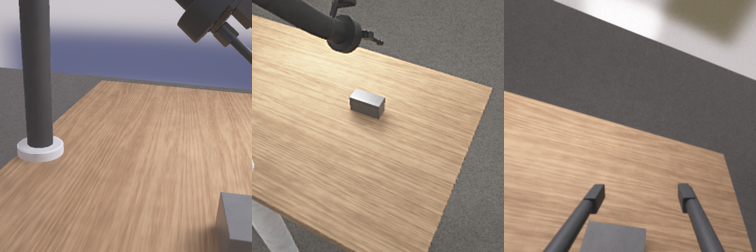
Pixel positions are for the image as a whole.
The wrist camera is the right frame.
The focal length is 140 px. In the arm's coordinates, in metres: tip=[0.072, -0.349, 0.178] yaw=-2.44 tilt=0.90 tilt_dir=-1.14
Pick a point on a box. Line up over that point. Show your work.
Box: at (612, 238)
Where the gripper would land, going straight down: (612, 226)
Gap right in the image: about -0.002 m
Gap up in the image: about -0.023 m
Image right, in the arm's axes = (cos(yaw), sin(yaw)) = (cos(-2.44), sin(-2.44)) = (-0.764, -0.645)
Image up, in the arm's axes = (-sin(yaw), cos(yaw)) = (0.645, -0.764)
Move = gap right * image right + gap up * image up = -0.002 * (-0.764, -0.645) + (-0.023) * (0.645, -0.764) = (-0.013, 0.019) m
Target = tip + move = (0.072, -0.349) + (-0.013, 0.019) = (0.059, -0.330) m
Length of the move = sqrt((-0.013)^2 + 0.019^2) = 0.023 m
Lined up to begin with (within 0.02 m)? 0.023 >= 0.02, so no
